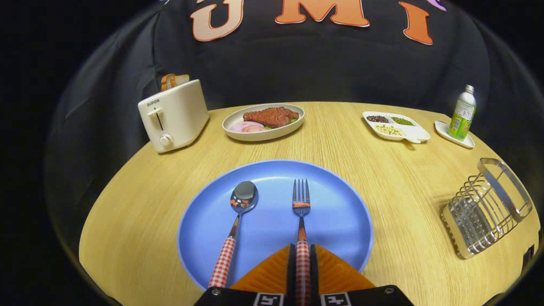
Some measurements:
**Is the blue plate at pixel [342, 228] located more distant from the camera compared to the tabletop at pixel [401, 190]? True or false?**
False

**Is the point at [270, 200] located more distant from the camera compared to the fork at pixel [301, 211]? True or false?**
True

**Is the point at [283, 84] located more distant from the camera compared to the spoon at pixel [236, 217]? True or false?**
True

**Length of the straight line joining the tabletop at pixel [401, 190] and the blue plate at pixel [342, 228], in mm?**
Approximately 118 millimeters

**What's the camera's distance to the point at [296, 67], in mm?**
Approximately 618 millimeters

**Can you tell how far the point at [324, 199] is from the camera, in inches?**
Approximately 8.1 inches

